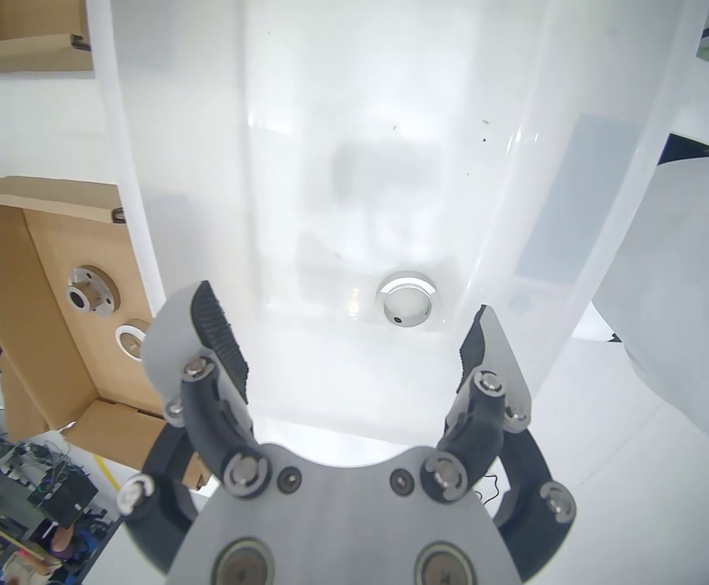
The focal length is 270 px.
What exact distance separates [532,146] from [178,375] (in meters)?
0.217

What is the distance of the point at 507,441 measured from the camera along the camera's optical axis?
7.5 centimetres

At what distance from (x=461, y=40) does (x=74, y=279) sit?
0.387 metres

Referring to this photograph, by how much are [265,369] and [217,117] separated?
0.225 meters

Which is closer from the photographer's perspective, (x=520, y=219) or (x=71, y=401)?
(x=520, y=219)

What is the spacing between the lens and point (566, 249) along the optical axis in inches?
7.03

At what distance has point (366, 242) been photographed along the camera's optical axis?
0.654ft

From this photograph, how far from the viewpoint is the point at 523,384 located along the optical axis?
3.28 inches

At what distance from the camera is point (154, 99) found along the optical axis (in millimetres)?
178

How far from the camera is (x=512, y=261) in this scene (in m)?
0.188

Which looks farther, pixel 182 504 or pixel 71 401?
pixel 71 401

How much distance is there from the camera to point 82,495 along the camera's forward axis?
7.809ft

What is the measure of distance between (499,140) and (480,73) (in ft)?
0.128

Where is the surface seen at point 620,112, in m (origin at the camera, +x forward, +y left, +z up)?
(0.137, -0.161, 0.107)

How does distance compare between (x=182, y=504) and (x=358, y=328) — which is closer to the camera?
(x=182, y=504)

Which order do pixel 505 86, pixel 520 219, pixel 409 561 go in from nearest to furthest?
pixel 409 561 → pixel 505 86 → pixel 520 219

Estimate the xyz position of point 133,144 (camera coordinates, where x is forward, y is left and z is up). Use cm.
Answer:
(19.4, 16.4, 11.7)

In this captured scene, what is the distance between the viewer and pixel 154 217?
218 millimetres

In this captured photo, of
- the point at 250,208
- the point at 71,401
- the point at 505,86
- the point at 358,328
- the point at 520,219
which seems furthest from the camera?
the point at 71,401

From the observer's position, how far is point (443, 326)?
0.723ft

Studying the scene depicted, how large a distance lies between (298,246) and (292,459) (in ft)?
0.553

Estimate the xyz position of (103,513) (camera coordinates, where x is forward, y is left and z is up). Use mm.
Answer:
(2915, 2965, -2676)

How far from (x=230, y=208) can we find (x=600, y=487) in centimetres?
193.5
